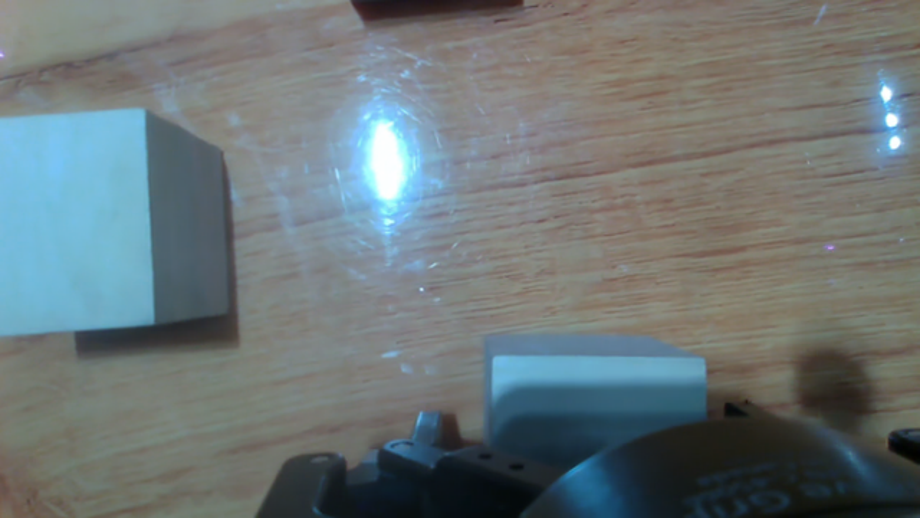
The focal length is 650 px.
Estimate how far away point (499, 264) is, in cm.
24.2
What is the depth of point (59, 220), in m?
0.18
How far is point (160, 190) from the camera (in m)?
0.19
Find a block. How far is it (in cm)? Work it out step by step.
Pixel: (112, 217)
Opposite edges: (103, 112), (116, 327)
Size in pixels = sqrt((116 - 103)^2 + (327 - 112)^2) = 215 px
True size: about 6.0 cm
Distance = focal length * true size / size in pixels = 650 * 6.0 / 215 = 18.1 cm
